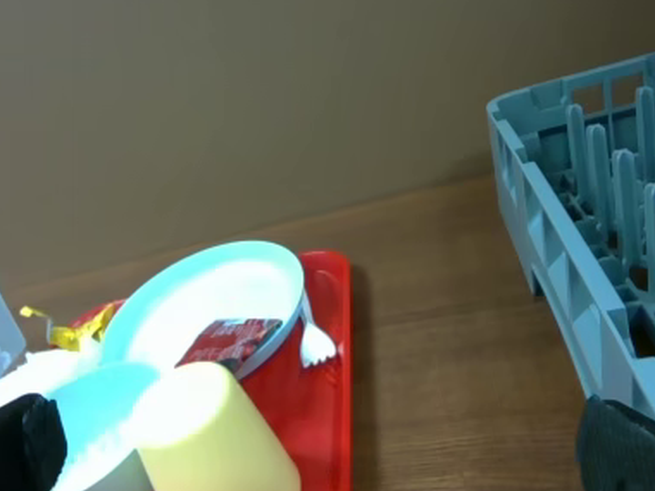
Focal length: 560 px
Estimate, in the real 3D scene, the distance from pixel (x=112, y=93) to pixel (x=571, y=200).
Around 47.8 cm.
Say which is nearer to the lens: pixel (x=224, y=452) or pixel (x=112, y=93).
Pixel (x=224, y=452).
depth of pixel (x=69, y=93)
Around 60.8 cm.
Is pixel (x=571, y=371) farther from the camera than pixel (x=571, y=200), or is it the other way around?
Pixel (x=571, y=200).
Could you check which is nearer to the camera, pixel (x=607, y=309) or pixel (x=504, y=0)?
Pixel (x=607, y=309).
